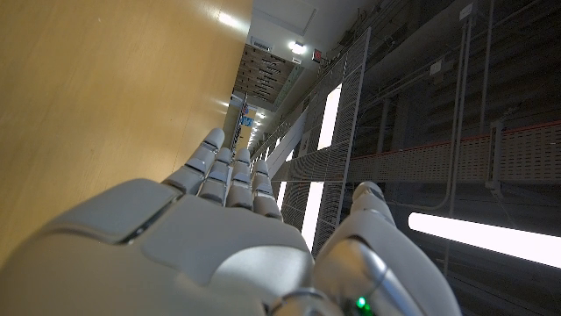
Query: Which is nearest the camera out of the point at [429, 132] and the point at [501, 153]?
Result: point at [501, 153]
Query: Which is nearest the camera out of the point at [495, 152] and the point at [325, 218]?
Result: point at [495, 152]
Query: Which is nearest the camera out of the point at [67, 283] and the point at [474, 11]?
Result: point at [67, 283]
